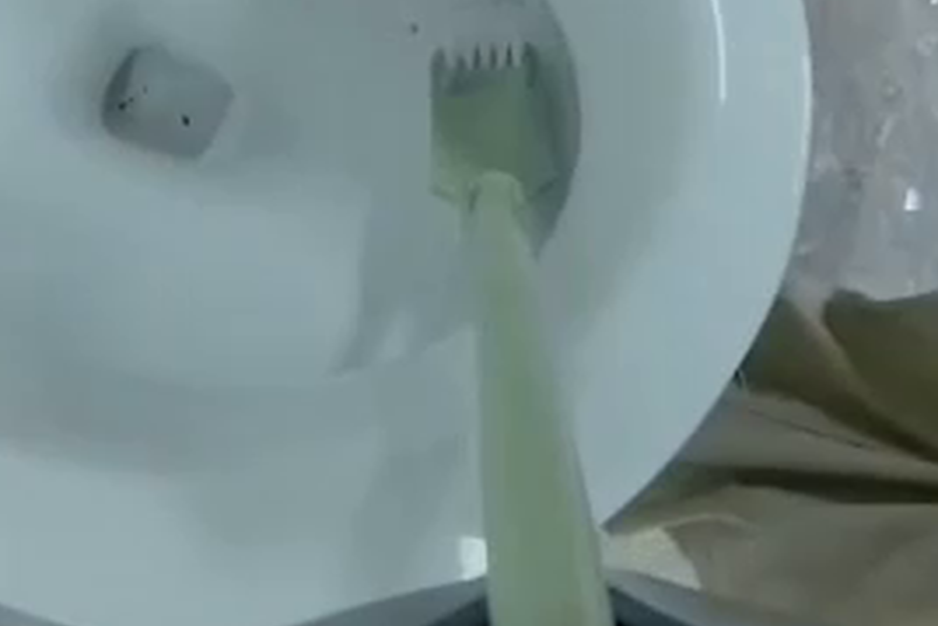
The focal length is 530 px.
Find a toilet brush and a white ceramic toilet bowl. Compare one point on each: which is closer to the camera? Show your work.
Toilet brush: pixel (519, 445), depth ≈ 10.4 cm
White ceramic toilet bowl: pixel (722, 26), depth ≈ 12.7 cm
Depths: 10.4 < 12.7
Closer: toilet brush
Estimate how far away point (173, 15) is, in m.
0.281
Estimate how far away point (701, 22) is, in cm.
12.7
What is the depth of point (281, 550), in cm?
11.2
